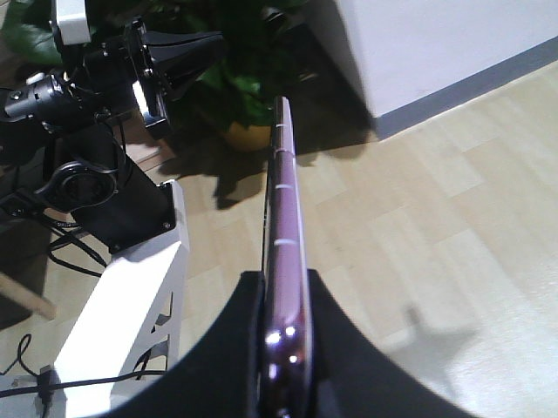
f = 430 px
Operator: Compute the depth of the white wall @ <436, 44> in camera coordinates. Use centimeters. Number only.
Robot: 129
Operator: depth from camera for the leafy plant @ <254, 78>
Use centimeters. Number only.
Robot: 119
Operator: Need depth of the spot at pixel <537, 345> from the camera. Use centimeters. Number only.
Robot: 101
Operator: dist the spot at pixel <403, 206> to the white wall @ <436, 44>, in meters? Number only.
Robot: 0.50
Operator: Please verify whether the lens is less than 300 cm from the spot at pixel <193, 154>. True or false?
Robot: true
